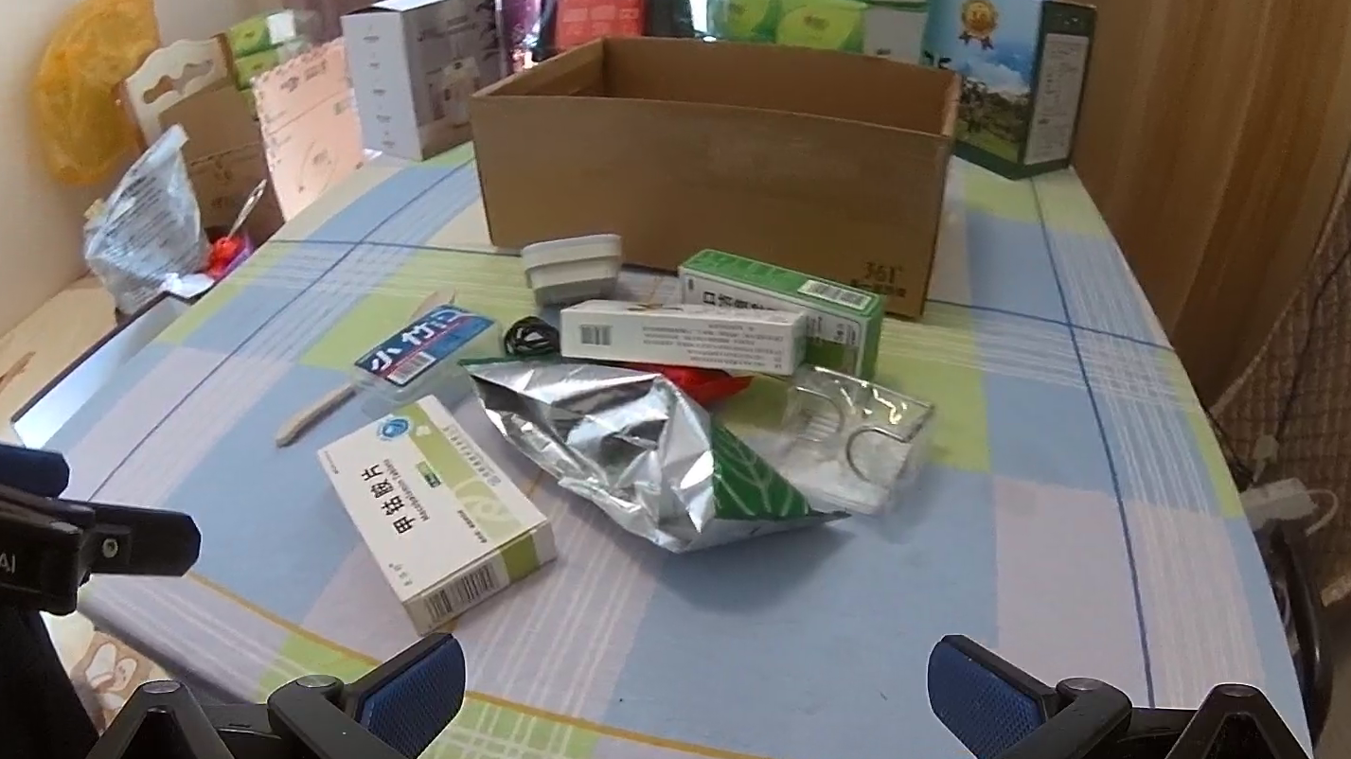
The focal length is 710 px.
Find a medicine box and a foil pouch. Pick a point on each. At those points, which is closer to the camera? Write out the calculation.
Medicine box: at (443, 522), depth ~ 29.0 cm
Foil pouch: at (616, 436), depth ~ 32.2 cm
Compare the depths: 29.0 < 32.2
Closer to the camera: medicine box
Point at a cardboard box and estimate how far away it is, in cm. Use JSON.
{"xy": [780, 154], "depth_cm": 40.0}
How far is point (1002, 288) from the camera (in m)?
0.486
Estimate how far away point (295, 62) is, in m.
1.084
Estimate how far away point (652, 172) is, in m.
0.438
